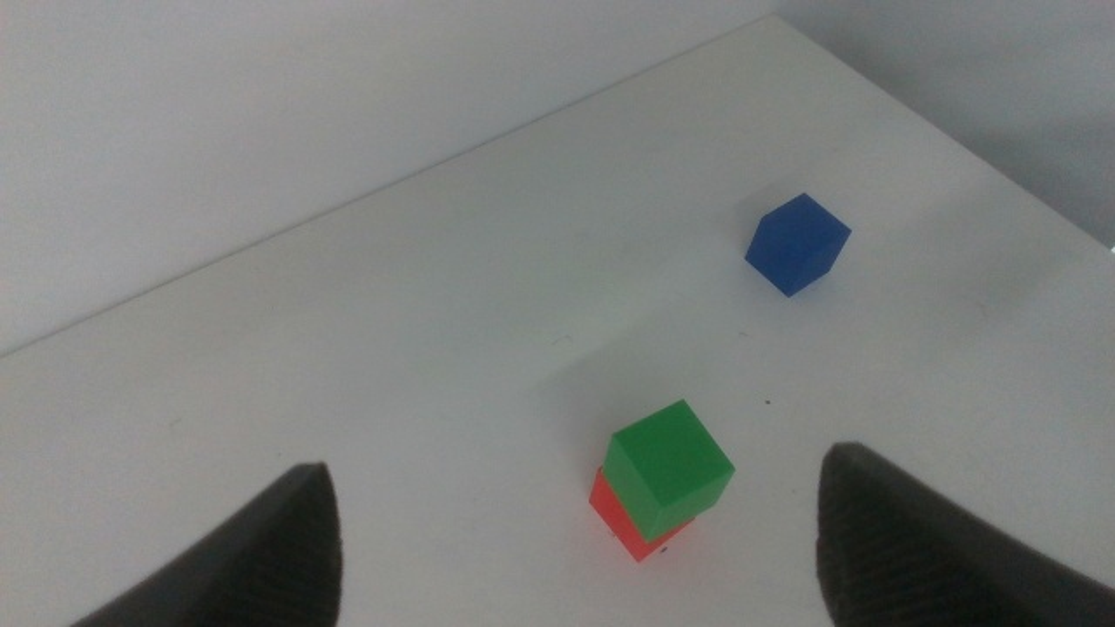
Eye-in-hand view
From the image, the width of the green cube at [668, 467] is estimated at 2.5in.
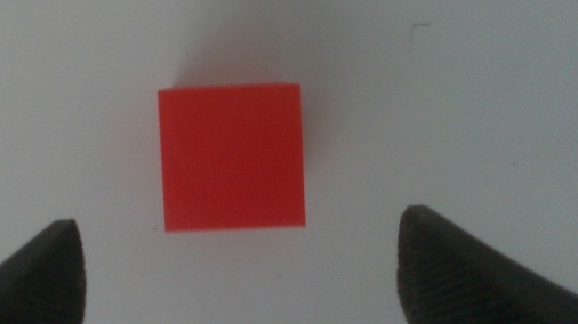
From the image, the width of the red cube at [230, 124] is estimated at 1.9in.
